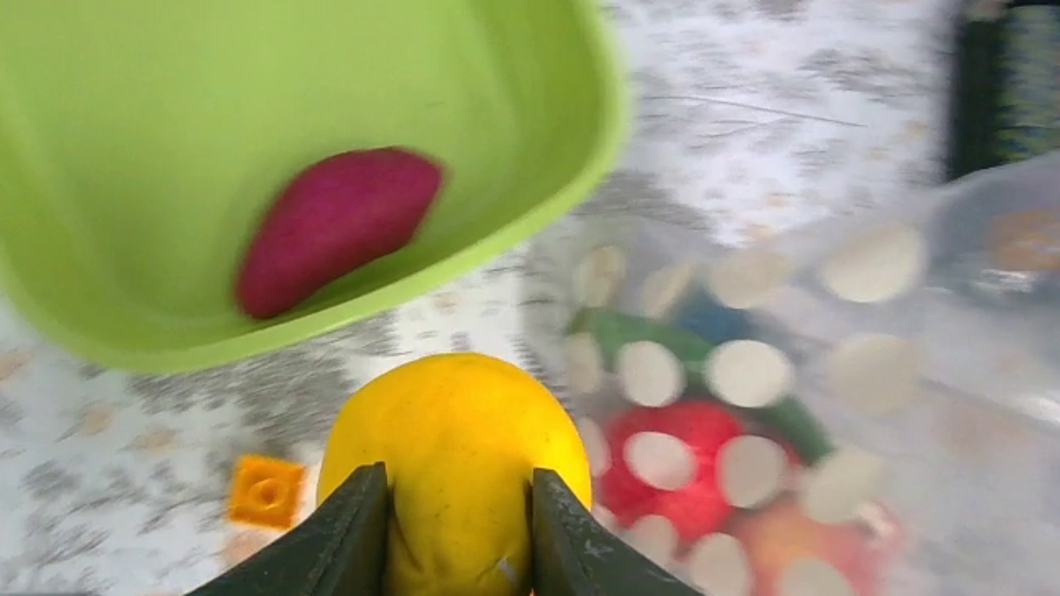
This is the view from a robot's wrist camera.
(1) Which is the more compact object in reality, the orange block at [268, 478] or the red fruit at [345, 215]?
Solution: orange block
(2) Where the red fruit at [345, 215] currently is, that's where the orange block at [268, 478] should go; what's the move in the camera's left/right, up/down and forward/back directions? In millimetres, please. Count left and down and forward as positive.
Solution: (-38, -118, -13)
